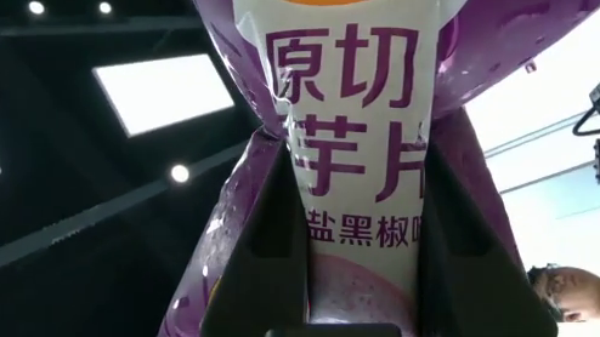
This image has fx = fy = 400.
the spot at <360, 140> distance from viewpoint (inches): 3.0
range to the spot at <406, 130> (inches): 3.0
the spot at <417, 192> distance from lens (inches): 3.1
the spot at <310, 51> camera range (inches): 3.0
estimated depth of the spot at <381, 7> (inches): 2.8
